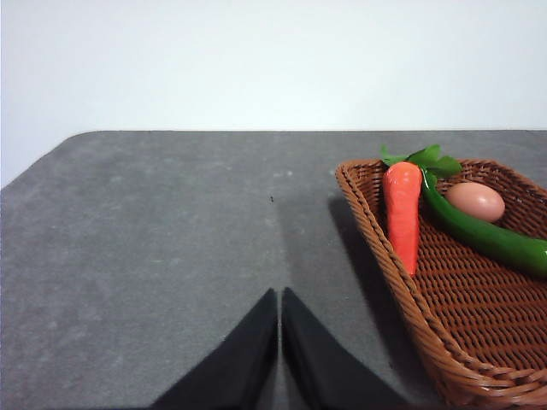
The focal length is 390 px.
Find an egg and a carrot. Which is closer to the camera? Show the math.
Egg: at (475, 200), depth: about 39.8 cm
Carrot: at (402, 213), depth: about 35.9 cm
Comparison: 35.9 < 39.8
Closer: carrot
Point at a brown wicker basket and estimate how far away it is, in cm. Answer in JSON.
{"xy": [452, 299], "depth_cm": 31.3}
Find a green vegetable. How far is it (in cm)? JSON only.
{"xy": [486, 234], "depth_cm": 35.7}
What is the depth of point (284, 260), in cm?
37.4
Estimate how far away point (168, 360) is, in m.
0.269
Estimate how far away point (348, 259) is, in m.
0.376
